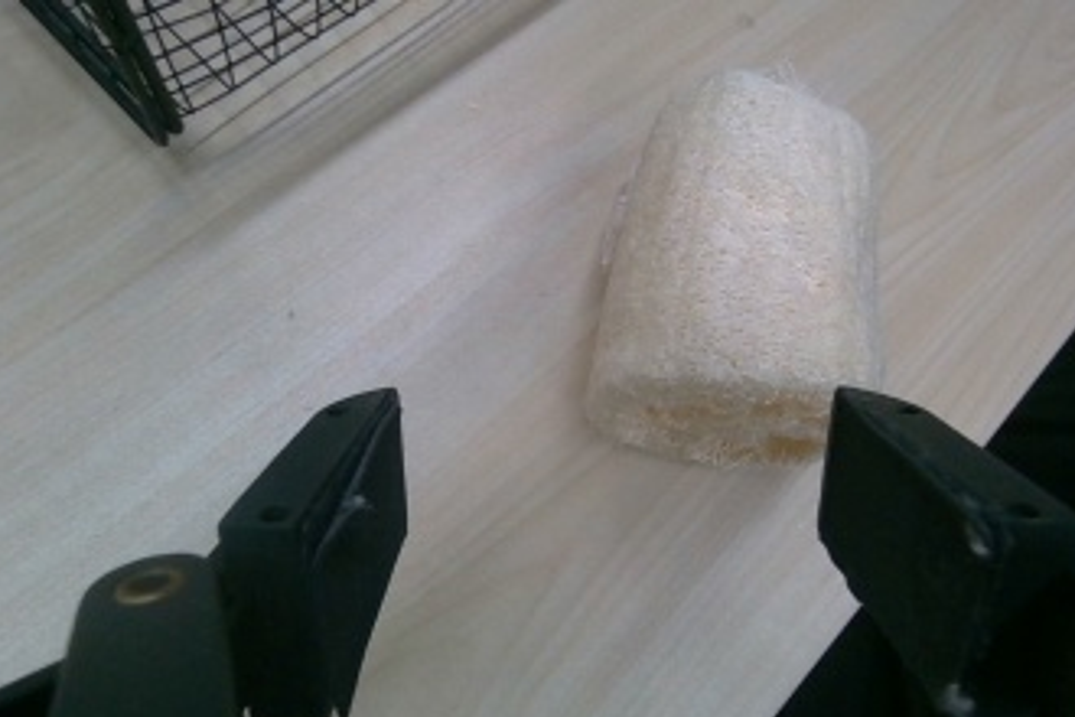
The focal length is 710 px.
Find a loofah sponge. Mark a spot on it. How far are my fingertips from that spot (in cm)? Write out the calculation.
Where the fingertips would meet: at (607, 438), depth ≈ 11.4 cm
Loofah sponge: at (741, 298), depth ≈ 14.0 cm
Forward = object depth − fingertip depth = 14.0 − 11.4 = 2.6 cm
Right of the fingertips ≈ 2.9 cm
Down from the fingertips ≈ -2.6 cm
Total distance = √(forward² + right² + down²) = √(2.6² + 2.9² + (-2.6)²) = 4.7 cm
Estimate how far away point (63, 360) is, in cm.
16.3
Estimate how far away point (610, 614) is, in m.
0.18
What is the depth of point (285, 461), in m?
0.08
